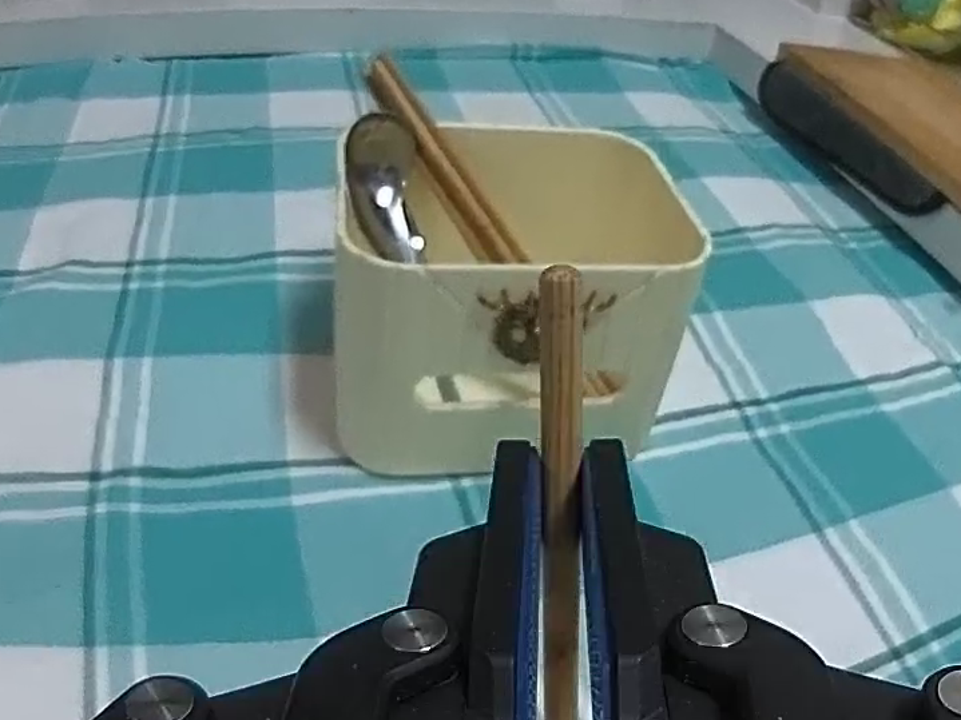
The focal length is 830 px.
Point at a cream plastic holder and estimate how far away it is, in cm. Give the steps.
Pixel: (435, 343)
Opposite edges: (334, 300), (693, 300)
Apparent size = 693 − 334 = 359 px
True size ≈ 15.1 cm
Distance = focal length × true size ÷ apparent size = 830 × 15.1 ÷ 359 = 34.9 cm
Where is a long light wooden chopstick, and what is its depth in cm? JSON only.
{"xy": [560, 530], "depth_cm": 12.1}
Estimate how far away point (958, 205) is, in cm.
58.3
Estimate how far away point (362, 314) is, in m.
0.327
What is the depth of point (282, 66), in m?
0.739
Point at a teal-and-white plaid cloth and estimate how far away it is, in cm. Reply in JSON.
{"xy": [19, 458], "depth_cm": 33.0}
